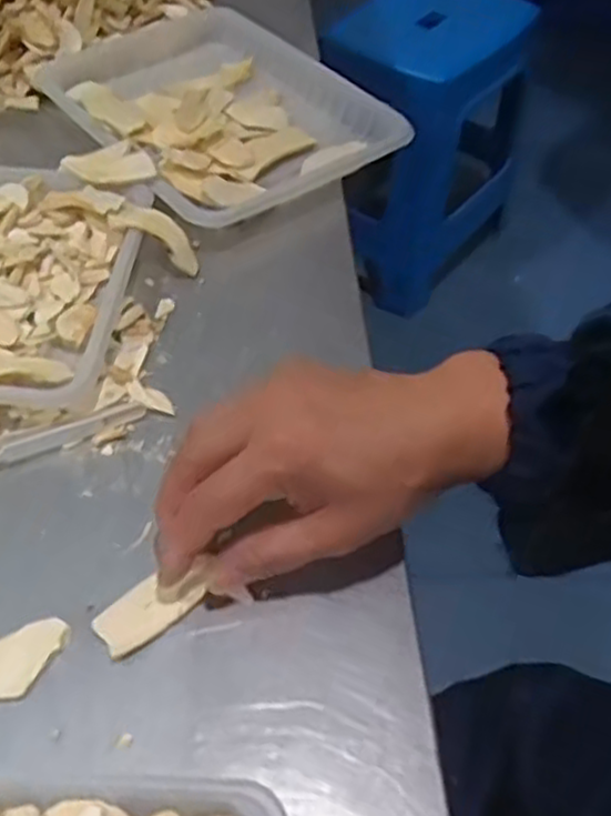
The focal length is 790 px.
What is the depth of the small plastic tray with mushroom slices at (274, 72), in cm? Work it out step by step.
Edge pixels: (34, 74), (411, 138)
True size ≈ 30.7 cm
Size in the image = √((411 - 34)² + (138 - 74)²) = 382 px
Depth = focal length × true size / size in the image = 790 × 30.7 / 382 = 63.5 cm
